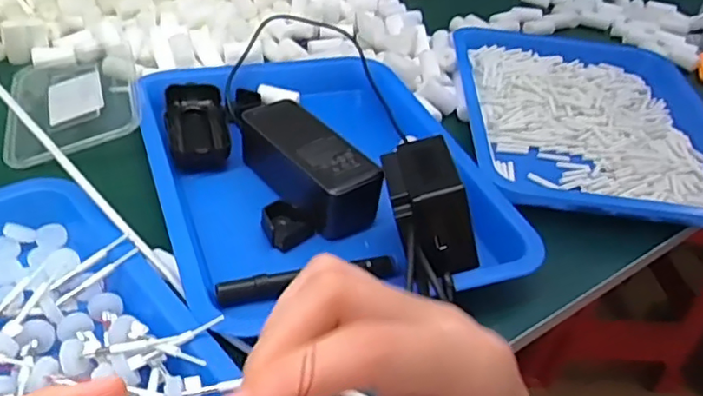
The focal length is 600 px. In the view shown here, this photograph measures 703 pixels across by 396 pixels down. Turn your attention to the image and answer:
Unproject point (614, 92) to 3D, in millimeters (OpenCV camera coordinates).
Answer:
(287, -114, 680)

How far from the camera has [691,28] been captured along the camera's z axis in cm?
89.2

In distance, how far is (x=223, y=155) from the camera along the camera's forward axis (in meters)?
0.522

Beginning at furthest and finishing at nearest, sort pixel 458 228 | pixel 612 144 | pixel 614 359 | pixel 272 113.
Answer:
pixel 614 359, pixel 612 144, pixel 272 113, pixel 458 228

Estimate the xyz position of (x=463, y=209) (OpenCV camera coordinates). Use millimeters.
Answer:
(73, 8, 399)

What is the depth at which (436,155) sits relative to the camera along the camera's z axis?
0.426 metres

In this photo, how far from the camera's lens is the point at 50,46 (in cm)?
61.8

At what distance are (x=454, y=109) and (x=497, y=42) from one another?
0.555ft

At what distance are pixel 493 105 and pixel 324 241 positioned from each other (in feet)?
0.891

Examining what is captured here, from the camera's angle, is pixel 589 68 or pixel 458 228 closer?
pixel 458 228

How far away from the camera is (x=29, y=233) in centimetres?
41.3

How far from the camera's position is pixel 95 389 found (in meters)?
0.165

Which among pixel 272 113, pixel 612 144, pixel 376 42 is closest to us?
pixel 272 113

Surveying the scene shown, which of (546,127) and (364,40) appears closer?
(546,127)

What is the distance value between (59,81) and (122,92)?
0.085m

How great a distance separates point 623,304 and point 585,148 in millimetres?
1075

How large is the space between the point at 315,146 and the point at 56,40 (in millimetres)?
350

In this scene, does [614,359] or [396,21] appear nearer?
[396,21]

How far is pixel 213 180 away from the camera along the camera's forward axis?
502 millimetres

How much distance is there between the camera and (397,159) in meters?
0.429

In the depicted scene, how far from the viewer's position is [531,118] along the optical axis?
2.057 feet

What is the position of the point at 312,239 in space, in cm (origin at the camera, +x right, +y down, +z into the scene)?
(-3.1, 3.3, 46.5)

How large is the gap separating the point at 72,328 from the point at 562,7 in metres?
0.805
